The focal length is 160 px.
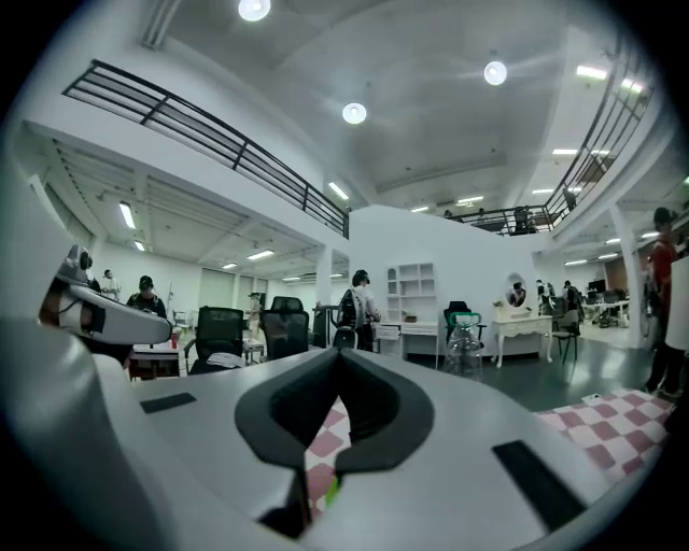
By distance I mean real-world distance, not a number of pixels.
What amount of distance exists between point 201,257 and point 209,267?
516 millimetres

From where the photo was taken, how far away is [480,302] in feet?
7.75

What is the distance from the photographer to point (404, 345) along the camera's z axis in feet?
9.00

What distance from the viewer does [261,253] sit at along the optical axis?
3884 mm

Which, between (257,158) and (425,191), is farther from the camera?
(425,191)

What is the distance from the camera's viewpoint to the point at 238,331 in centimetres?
150.1

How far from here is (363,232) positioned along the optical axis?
4011mm

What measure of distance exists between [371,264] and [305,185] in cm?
234.7

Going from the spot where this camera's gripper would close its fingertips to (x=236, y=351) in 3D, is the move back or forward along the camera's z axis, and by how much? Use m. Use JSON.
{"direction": "forward", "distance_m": 1.309}

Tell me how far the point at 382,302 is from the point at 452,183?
5892 mm

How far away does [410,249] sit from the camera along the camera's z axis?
326.0 cm

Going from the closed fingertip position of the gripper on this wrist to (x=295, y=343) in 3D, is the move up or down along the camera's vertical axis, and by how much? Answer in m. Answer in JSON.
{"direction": "down", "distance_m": 0.681}

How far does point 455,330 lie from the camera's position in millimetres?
303

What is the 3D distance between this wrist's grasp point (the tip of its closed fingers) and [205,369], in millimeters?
1703

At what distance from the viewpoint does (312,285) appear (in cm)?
660.2

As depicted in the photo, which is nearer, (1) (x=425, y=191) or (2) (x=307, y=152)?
(2) (x=307, y=152)

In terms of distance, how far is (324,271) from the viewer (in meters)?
3.35

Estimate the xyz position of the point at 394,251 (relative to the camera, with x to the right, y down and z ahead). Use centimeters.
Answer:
(117.8, -43.0, 344.7)

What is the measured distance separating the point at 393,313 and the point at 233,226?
12.551 feet

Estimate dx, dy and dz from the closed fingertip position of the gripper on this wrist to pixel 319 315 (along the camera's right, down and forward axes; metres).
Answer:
(-0.346, 0.688, 2.505)

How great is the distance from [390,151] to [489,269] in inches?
175.83

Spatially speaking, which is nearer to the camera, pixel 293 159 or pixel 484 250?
pixel 484 250

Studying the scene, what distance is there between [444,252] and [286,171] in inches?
140.42

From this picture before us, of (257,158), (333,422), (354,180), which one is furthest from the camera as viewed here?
(354,180)

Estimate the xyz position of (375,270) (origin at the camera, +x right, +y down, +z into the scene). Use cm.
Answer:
(77.7, -0.6, 361.4)

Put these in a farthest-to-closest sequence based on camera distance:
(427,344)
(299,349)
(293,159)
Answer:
(293,159), (427,344), (299,349)

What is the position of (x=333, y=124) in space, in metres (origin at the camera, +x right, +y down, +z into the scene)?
(-0.195, -3.865, 3.432)
